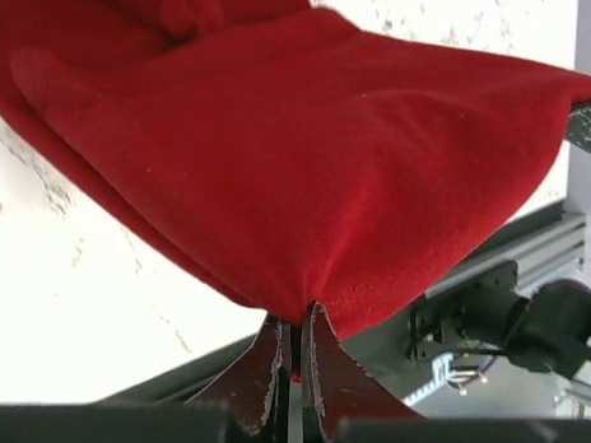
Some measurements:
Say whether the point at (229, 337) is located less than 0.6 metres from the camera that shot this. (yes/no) Yes.
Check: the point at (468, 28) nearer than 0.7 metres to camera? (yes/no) Yes.
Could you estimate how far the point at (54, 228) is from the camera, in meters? Approx. 0.300 metres.
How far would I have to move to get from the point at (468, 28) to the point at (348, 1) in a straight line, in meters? Approx. 0.166 metres.
